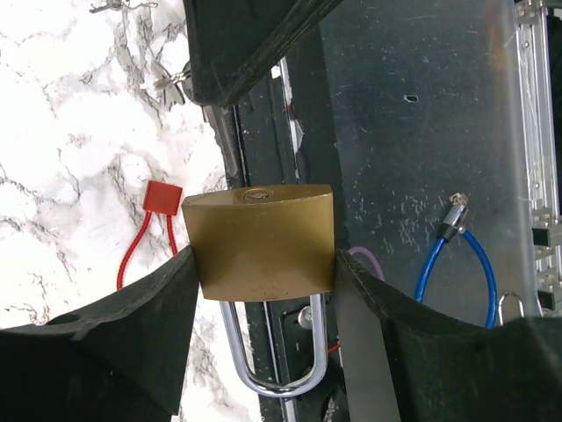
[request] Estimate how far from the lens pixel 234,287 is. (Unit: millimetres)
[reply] 138mm
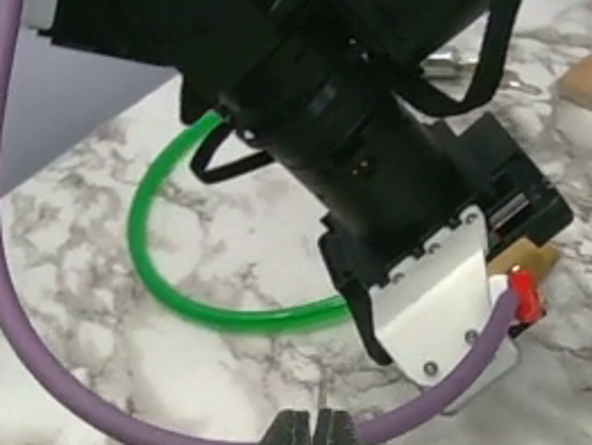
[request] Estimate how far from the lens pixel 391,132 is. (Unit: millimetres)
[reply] 372mm
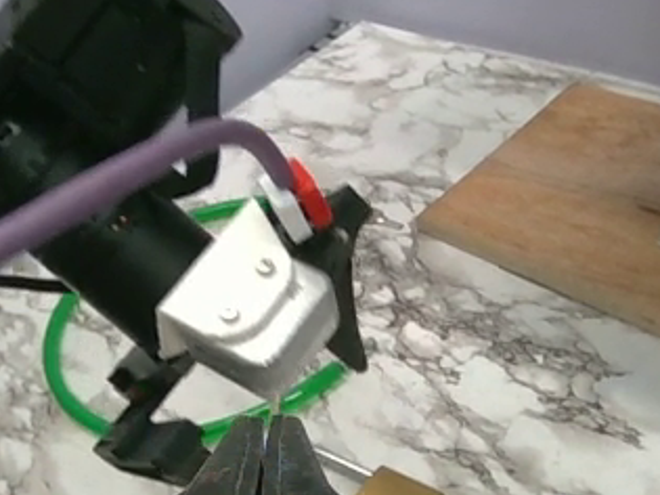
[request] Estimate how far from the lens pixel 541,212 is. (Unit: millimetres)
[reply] 640mm
